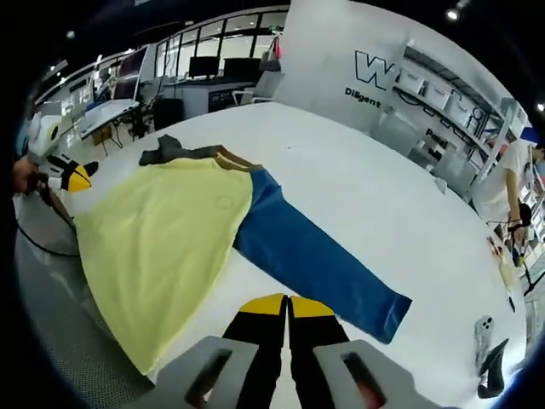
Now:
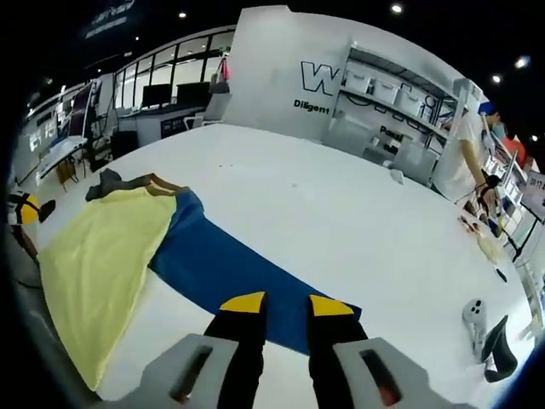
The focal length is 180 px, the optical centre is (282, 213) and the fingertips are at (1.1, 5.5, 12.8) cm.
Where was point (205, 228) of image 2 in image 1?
[287, 211]
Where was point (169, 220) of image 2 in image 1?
[250, 197]
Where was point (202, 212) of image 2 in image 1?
[281, 194]
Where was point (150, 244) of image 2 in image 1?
[234, 219]
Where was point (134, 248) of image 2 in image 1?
[210, 222]
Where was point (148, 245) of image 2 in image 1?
[233, 221]
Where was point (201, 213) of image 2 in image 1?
[280, 195]
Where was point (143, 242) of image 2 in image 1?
[223, 217]
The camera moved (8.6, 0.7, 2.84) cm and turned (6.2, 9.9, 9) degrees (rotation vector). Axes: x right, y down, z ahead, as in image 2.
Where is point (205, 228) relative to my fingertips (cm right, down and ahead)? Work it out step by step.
Match in image 1: (287, 211)
Lens distortion: too large to triangulate
Depth ≈ 28.2 cm
Right of the camera ≈ -12.9 cm
Down from the camera ≈ 2.5 cm
Offset = (right, down, depth) - fingertips = (-12.9, 2.5, 28.2) - (1.1, 5.5, 12.8) = (-14.0, -3.0, 15.4) cm
If I closed now, would that point be between the fingertips? no
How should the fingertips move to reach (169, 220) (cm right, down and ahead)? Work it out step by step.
Match in image 1: (250, 197)
Lens distortion: too large to triangulate
Depth ≈ 27.1 cm
Right of the camera ≈ -20.0 cm
Down from the camera ≈ 1.1 cm
Offset = (right, down, depth) - fingertips = (-20.0, 1.1, 27.1) - (1.1, 5.5, 12.8) = (-21.1, -4.4, 14.3) cm
If I closed now, would that point be between the fingertips? no
